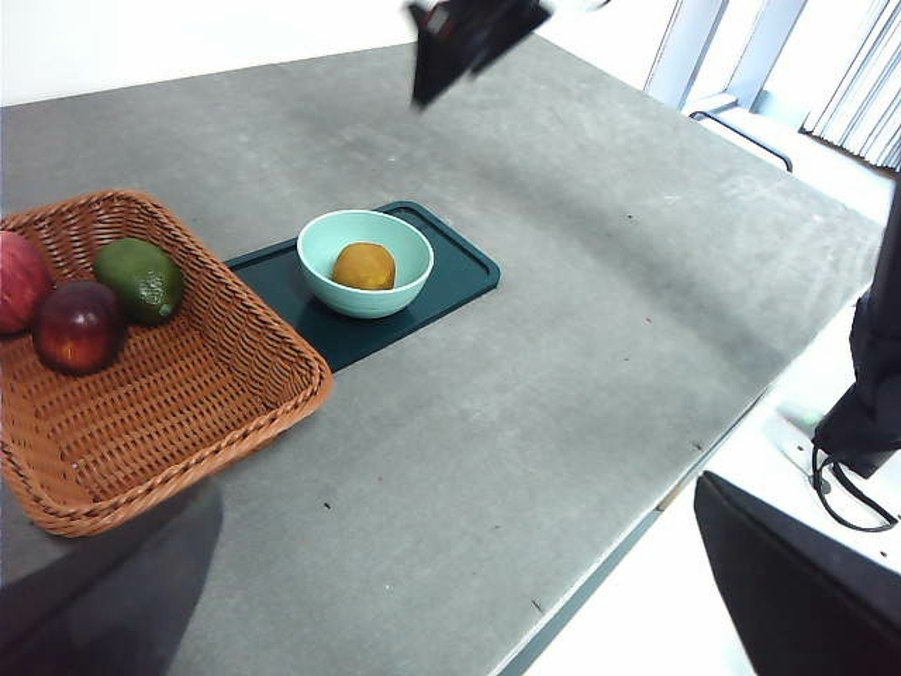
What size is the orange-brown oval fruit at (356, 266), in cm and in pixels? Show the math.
Physical span ~ 5.4 cm
Opposite edges: (334, 266), (394, 266)
Apparent span = 394 - 334 = 60 px
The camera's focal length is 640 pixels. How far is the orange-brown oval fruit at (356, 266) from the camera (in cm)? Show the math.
Depth = focal length * physical span / apparent span = 640 * 5.4 / 60 = 57.6 cm
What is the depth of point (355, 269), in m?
0.562
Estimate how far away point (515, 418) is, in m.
0.537
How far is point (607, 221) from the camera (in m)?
0.793
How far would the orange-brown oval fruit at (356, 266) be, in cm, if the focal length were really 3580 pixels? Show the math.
Depth = focal length * physical span / apparent span = 3580 * 5.4 / 60 = 322.2 cm
